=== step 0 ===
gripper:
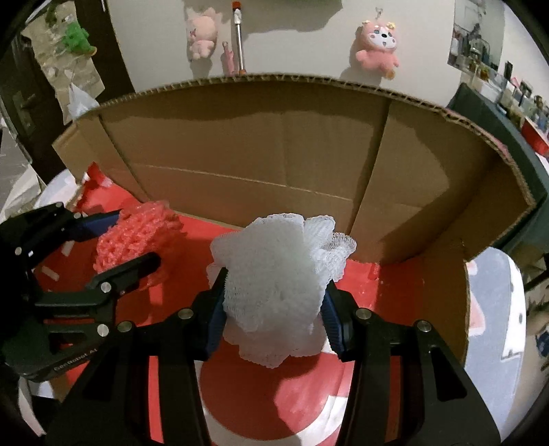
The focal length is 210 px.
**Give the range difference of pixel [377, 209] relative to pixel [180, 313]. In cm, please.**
4.3 cm

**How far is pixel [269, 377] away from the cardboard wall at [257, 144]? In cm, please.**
15.9 cm

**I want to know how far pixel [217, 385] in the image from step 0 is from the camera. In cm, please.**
12.1 cm

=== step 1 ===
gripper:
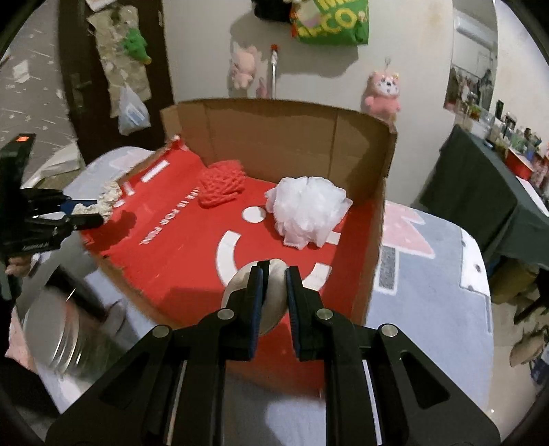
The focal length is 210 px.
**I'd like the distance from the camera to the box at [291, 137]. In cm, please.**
28.0 cm

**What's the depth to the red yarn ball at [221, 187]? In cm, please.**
29.1 cm

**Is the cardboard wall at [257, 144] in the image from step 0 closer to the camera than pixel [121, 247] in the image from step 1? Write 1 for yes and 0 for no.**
1

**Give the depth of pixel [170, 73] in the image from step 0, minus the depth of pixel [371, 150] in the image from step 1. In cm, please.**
66.2 cm

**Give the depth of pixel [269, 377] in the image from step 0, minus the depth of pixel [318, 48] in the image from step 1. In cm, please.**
-66.0 cm

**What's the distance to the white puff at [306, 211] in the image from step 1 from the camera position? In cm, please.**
22.5 cm

